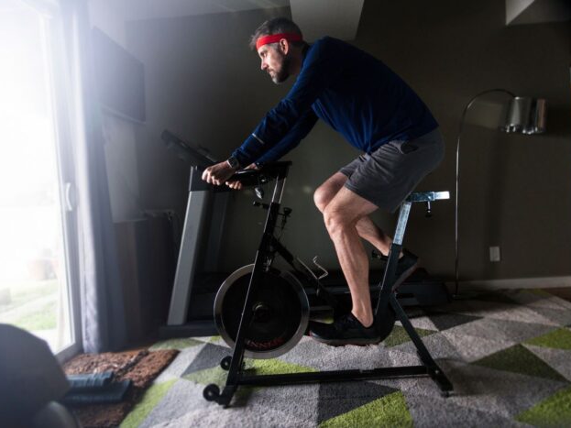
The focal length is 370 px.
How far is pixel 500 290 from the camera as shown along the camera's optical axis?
107 inches

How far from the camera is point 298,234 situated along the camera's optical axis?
2.79 m

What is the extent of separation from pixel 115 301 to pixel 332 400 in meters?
0.87

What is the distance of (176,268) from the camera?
223cm

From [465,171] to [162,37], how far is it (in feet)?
8.05

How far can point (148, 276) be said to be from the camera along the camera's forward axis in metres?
2.19

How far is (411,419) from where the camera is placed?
1054 millimetres

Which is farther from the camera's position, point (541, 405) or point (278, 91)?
point (278, 91)

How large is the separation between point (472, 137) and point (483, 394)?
2091 millimetres

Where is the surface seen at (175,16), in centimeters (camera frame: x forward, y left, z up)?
(269, 79, 141)

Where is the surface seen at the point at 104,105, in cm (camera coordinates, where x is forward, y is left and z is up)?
(194, 92, 55)

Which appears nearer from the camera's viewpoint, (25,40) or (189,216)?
(25,40)

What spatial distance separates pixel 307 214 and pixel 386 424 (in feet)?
6.08

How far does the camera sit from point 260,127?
123 centimetres

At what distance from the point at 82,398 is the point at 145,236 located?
1.79 meters

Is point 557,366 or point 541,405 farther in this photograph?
point 557,366

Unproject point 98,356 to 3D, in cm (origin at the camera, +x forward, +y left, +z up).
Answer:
(68, 34, -26)

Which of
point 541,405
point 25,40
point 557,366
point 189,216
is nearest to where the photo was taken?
point 25,40

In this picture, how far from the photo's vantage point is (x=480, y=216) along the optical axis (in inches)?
109

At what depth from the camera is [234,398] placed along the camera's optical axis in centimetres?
130

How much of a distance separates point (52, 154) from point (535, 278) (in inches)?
125

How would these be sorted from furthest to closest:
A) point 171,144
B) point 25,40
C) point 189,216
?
point 189,216, point 171,144, point 25,40

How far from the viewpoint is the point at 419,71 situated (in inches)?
108
